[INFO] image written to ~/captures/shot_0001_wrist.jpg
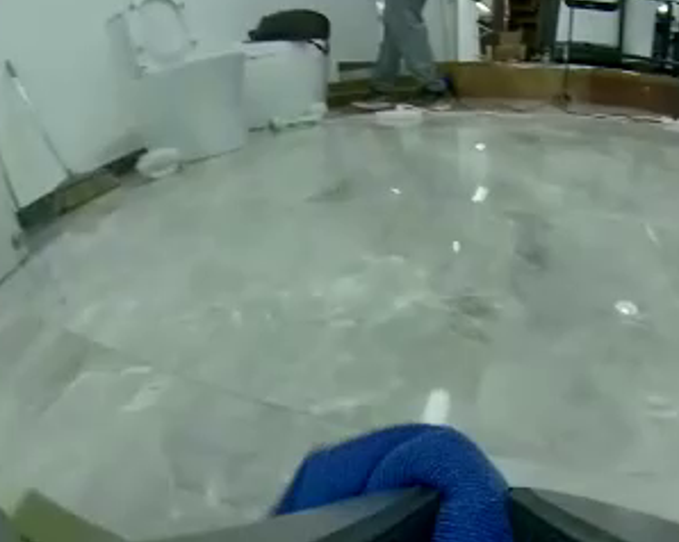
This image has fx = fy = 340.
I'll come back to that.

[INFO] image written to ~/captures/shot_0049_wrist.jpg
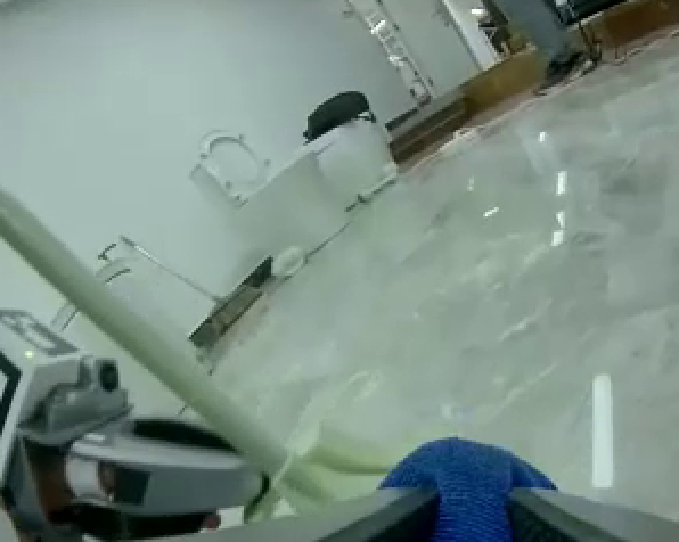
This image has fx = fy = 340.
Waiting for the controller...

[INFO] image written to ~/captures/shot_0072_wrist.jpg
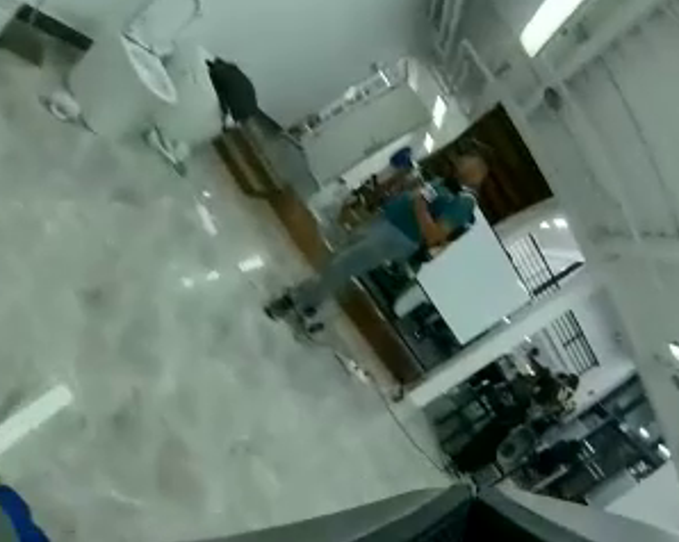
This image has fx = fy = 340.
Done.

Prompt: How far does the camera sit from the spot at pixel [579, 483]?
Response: 172.6 inches

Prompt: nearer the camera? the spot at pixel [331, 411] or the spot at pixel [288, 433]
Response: The spot at pixel [288, 433]

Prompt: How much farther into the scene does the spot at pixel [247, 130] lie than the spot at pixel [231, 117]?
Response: 43.3 inches

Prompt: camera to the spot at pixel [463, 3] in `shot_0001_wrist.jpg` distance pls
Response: 141.0 inches

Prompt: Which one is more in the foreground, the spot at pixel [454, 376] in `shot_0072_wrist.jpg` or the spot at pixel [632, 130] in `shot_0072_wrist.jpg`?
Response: The spot at pixel [632, 130] in `shot_0072_wrist.jpg`

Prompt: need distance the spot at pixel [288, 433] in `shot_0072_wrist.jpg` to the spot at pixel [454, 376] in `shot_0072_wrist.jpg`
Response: 88.4 inches

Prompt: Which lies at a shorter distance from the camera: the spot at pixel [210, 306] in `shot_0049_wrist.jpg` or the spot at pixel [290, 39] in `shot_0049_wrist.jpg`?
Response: The spot at pixel [210, 306] in `shot_0049_wrist.jpg`

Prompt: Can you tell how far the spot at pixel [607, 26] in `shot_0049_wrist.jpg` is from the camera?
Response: 69.6 inches

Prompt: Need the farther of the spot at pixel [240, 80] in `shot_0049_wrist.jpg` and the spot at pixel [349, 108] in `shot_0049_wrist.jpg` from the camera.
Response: The spot at pixel [240, 80] in `shot_0049_wrist.jpg`

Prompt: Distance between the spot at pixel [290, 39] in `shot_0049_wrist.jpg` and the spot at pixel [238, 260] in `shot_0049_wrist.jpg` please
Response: 85.1 inches

